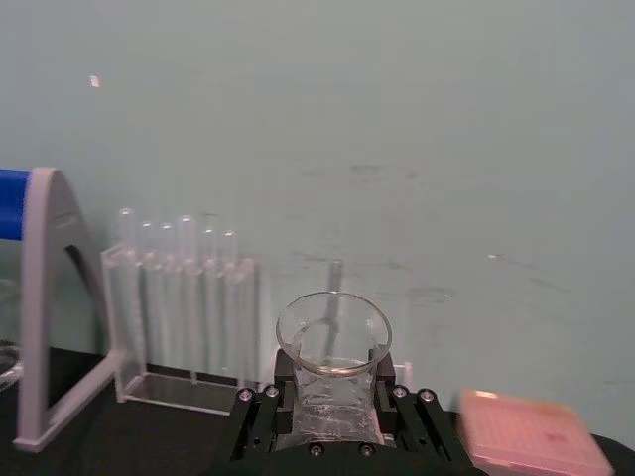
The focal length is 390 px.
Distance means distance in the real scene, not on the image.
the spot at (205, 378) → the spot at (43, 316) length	208 mm.
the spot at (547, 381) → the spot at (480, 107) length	317 mm.
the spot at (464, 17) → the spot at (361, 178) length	172 mm.
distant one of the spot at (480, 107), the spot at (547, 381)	The spot at (547, 381).
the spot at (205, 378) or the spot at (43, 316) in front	The spot at (43, 316).
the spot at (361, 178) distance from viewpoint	410 mm.
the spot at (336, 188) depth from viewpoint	418 mm.
